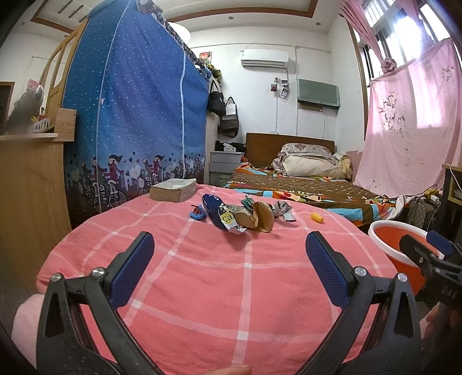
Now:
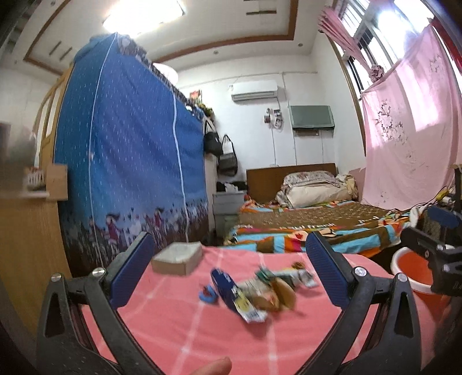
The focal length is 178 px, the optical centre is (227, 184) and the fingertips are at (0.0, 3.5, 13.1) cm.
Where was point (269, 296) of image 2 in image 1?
[250, 215]
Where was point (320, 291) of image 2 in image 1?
[297, 224]
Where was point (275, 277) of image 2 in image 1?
[258, 201]
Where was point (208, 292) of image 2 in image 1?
[198, 210]
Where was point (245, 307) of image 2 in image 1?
[229, 220]
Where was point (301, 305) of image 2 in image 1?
[278, 230]
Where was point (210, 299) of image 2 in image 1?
[199, 216]
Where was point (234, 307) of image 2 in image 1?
[219, 220]
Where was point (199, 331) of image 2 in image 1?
[186, 239]
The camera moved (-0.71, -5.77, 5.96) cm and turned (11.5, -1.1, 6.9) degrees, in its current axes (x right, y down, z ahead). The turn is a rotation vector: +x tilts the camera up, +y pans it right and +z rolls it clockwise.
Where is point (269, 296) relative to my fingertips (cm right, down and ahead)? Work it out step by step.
Same point in image 1: (250, 215)
Lens distortion: too large to triangulate
Depth ≈ 21.2 cm
Right of the camera ≈ 6.0 cm
Down from the camera ≈ 16.1 cm
From the fingertips = (right, down, depth) - fingertips = (6.0, 16.1, 21.2) - (0.0, 3.5, 13.1) = (6.0, 12.6, 8.1) cm
Between the fingers? no
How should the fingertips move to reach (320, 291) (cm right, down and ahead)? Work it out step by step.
Same point in image 1: (297, 224)
Lens distortion: too large to triangulate
Depth ≈ 21.9 cm
Right of the camera ≈ 15.1 cm
Down from the camera ≈ 17.4 cm
From the fingertips = (right, down, depth) - fingertips = (15.1, 17.4, 21.9) - (0.0, 3.5, 13.1) = (15.1, 13.9, 8.8) cm
Between the fingers? no
